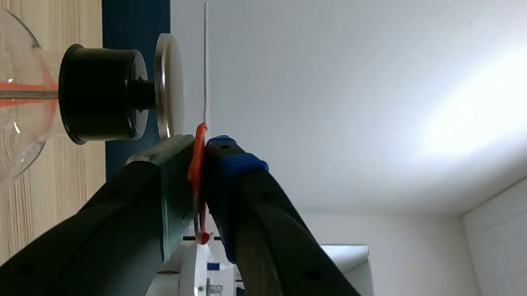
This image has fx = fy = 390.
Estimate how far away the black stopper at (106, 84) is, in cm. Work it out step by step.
Actual span ≈ 3.4 cm
Endpoints: (106, 49), (106, 139)
Span in the image = 139 - 49 = 90 px
Distance = focal length × actual span / span in the image = 390 × 3.4 / 90 = 14.7 cm
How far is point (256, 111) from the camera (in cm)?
156.6
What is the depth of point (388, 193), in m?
2.280
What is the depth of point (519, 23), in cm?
113.8
